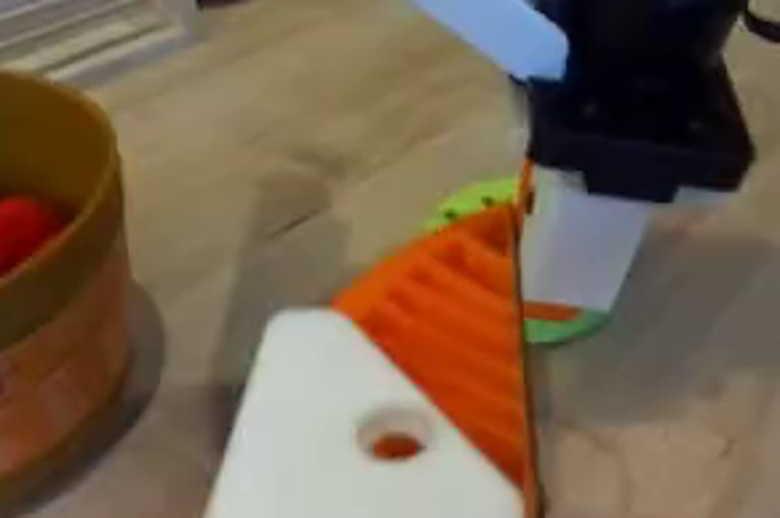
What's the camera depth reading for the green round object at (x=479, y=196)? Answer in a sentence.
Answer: The image puts the green round object at (x=479, y=196) at a depth of 432 millimeters.
